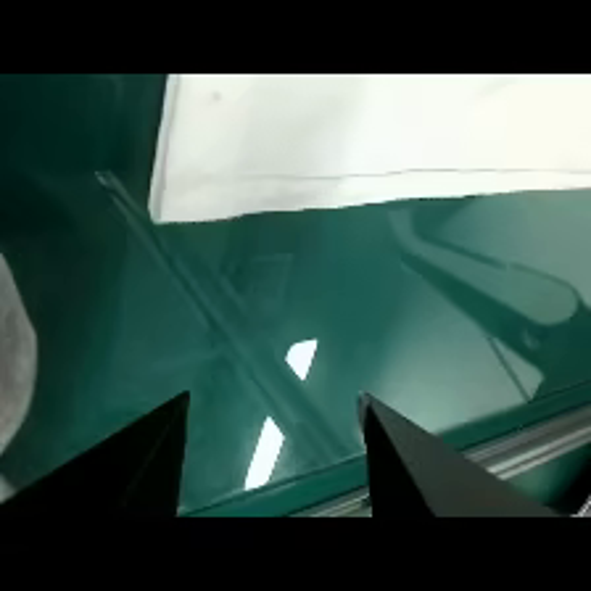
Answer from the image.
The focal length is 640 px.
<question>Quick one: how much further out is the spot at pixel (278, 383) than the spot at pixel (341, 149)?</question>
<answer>2.2 in</answer>
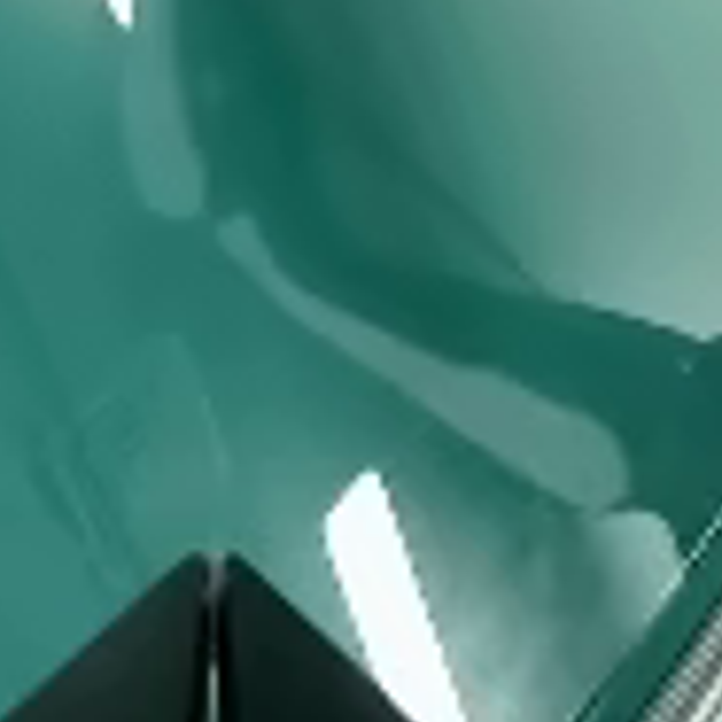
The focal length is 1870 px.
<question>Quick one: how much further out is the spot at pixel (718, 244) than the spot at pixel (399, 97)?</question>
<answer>5.5 in</answer>
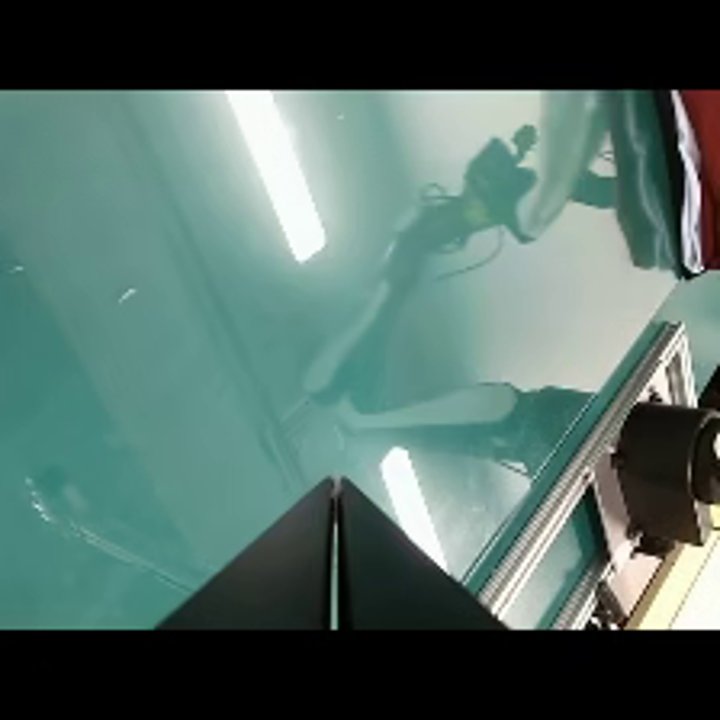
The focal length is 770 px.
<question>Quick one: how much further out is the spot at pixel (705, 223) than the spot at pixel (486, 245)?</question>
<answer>7.8 in</answer>
